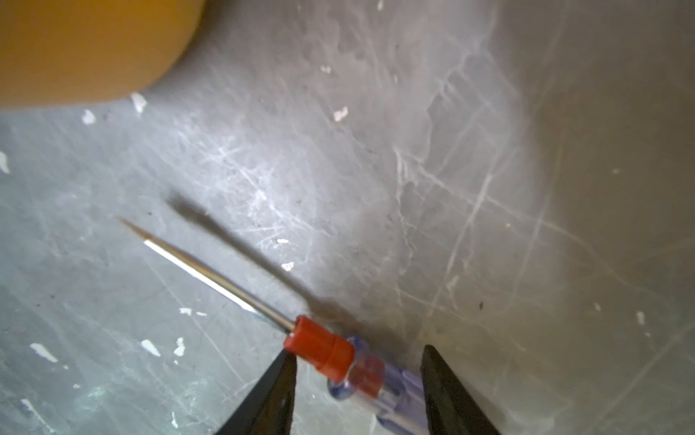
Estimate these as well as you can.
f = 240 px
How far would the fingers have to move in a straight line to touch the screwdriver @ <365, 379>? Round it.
About 1 cm from the screwdriver @ <365, 379>.

